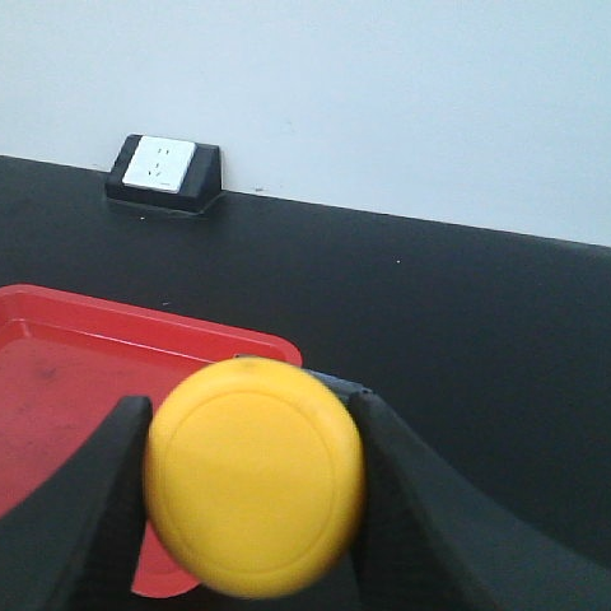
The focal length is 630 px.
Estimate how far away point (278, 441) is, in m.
0.102
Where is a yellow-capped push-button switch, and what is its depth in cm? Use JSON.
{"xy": [253, 455], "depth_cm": 10.2}
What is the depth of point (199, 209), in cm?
86.9
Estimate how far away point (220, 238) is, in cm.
80.8
